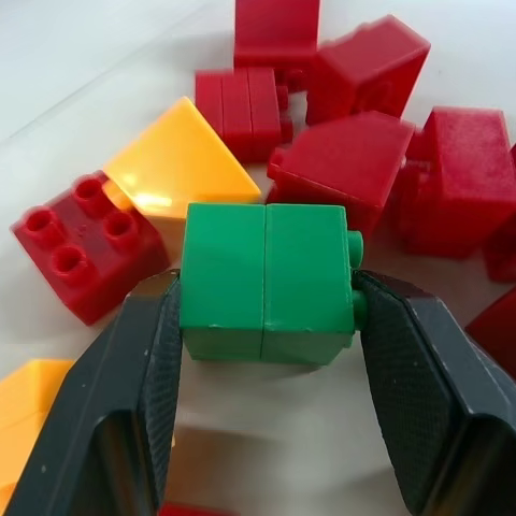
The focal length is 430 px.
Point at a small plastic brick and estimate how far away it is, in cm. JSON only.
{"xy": [264, 284], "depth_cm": 9.6}
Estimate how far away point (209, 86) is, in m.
0.147
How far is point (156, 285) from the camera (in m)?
0.093
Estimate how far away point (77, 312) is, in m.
0.111
